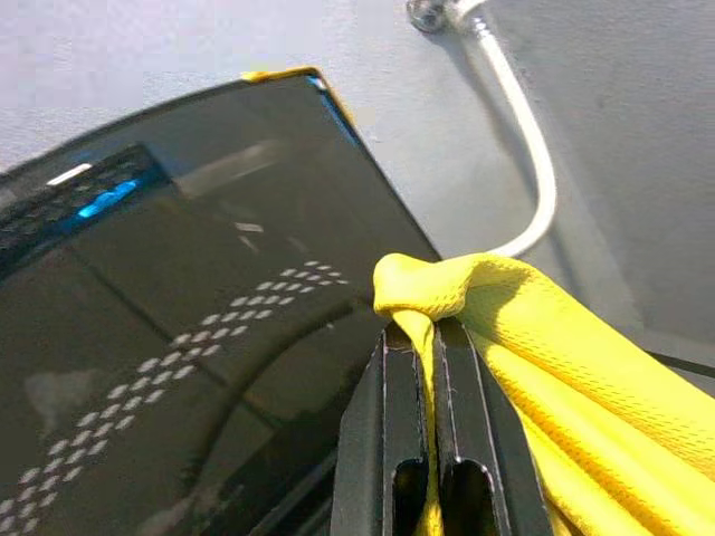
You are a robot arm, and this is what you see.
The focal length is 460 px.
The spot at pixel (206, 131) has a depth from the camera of three hundred ten millimetres.
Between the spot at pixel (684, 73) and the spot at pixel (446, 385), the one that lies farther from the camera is the spot at pixel (684, 73).
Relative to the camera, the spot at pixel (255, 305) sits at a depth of three hundred twenty-eight millimetres.
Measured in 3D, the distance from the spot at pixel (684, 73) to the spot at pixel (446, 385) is five hundred eighty millimetres.
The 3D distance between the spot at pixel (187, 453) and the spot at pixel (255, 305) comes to one hundred eleven millimetres.
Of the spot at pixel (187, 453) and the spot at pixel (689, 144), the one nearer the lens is the spot at pixel (187, 453).
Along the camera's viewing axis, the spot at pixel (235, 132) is three hundred twenty millimetres out.
